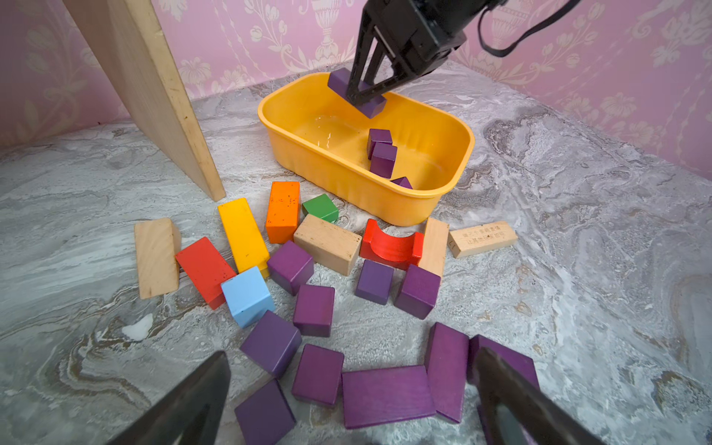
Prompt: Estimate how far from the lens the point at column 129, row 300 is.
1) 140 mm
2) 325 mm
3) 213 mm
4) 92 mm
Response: 3)

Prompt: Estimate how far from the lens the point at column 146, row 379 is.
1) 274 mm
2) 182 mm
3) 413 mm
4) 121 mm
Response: 2)

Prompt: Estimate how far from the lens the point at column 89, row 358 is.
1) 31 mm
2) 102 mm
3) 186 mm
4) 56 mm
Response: 3)

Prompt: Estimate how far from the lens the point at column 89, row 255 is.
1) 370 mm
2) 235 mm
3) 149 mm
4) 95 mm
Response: 2)

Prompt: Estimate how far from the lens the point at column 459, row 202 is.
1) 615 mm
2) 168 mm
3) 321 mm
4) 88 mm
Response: 3)

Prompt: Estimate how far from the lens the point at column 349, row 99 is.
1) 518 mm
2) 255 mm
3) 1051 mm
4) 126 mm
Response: 2)

